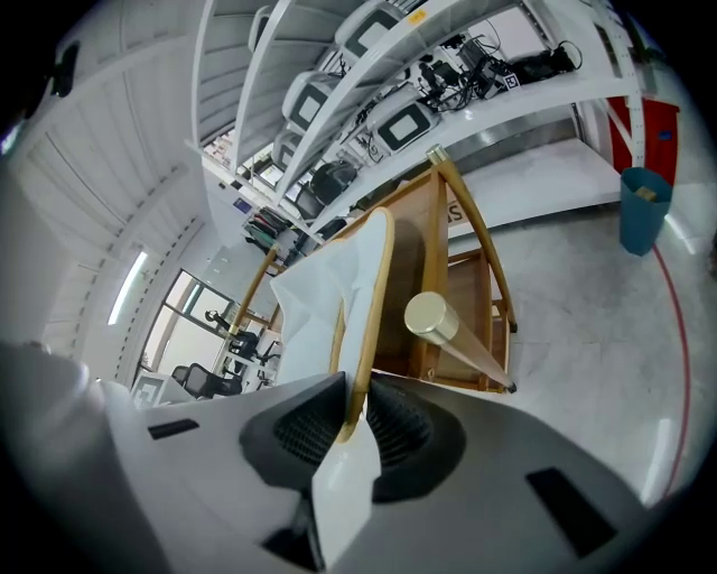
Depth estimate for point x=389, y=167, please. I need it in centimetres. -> 71.6 cm
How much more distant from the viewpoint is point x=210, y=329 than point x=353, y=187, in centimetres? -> 218.8 cm
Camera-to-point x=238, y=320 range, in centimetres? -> 53.2 cm
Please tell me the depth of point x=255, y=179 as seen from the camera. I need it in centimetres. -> 396.2 cm
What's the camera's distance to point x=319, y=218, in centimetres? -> 126.0 cm
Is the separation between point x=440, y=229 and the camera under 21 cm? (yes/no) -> yes
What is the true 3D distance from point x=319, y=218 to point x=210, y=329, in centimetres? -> 399.9 cm
